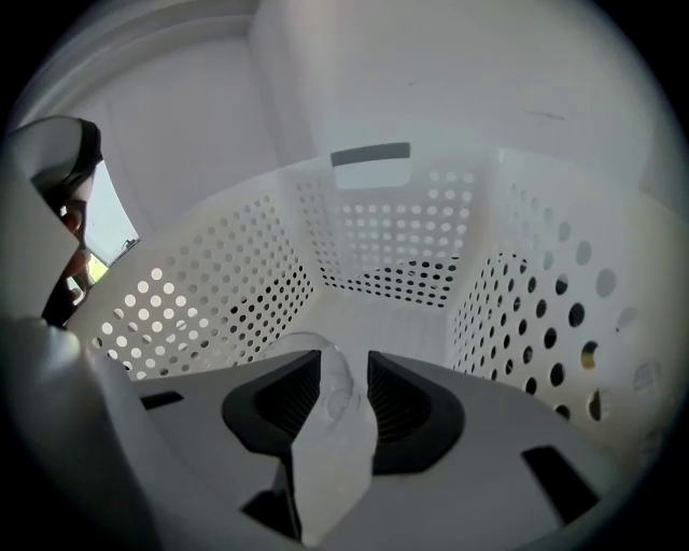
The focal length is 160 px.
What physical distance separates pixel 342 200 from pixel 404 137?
0.33 meters

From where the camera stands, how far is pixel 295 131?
623mm

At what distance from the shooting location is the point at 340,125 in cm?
43.2

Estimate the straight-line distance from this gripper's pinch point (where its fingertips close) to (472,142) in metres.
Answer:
0.42

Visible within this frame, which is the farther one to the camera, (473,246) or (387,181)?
(387,181)

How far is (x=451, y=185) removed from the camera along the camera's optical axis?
0.404 ft

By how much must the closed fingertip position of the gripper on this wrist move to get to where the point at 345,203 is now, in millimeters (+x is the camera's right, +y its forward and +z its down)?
(7, 70, -132)

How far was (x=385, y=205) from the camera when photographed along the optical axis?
0.531 ft

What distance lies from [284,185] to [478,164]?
21.2cm

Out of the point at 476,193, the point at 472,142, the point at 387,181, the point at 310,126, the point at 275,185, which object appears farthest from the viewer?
the point at 310,126

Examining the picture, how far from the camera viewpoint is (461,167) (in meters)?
0.11

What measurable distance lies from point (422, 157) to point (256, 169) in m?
1.17

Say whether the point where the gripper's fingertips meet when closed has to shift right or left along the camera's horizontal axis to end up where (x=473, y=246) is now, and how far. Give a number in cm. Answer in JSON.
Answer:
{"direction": "right", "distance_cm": 14.1}

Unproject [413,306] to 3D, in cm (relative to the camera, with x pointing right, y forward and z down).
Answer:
(10.2, 23.0, 4.9)

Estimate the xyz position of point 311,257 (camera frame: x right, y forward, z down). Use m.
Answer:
(-0.053, 0.251, -0.025)

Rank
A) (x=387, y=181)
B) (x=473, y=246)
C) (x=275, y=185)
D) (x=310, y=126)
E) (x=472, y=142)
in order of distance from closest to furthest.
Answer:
(x=473, y=246) < (x=275, y=185) < (x=472, y=142) < (x=387, y=181) < (x=310, y=126)

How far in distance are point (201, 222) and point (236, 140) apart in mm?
1109

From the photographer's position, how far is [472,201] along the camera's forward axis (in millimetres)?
122

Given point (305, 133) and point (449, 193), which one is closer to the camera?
point (449, 193)

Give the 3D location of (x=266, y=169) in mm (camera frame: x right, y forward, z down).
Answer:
(-534, 931, -705)

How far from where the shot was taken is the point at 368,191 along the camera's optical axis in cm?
15.9

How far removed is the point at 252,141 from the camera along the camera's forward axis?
30.91 inches

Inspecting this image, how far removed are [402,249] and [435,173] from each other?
0.09 meters

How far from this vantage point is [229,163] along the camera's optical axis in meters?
0.77

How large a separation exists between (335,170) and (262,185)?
0.09 meters
